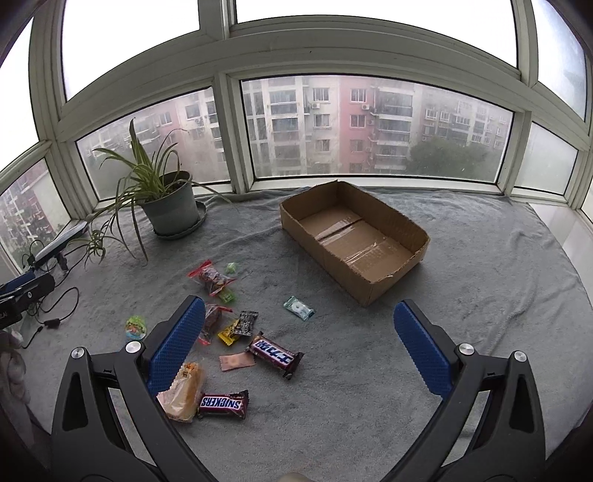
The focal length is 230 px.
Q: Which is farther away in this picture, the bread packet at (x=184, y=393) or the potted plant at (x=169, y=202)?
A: I think the potted plant.
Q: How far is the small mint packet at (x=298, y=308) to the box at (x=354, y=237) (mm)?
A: ~187 mm
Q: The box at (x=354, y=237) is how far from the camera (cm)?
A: Roughly 44.3 cm from the viewpoint.
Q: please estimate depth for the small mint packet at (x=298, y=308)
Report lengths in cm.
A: Looks like 33.3 cm.
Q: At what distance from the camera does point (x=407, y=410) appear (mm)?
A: Looks like 196 mm.
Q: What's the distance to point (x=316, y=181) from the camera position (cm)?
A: Depth: 59.8 cm.
